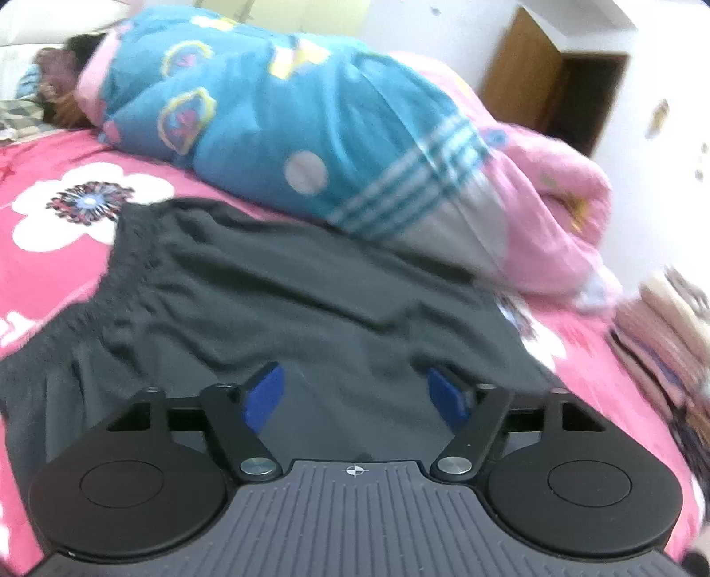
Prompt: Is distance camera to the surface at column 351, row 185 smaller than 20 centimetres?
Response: no

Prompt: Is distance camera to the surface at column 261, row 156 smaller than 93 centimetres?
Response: yes

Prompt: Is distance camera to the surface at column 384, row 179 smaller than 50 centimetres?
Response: yes

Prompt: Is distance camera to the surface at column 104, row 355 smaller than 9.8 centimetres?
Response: no

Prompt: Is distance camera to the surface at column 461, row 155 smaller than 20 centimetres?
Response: no

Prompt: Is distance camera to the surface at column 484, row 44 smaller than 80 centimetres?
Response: no

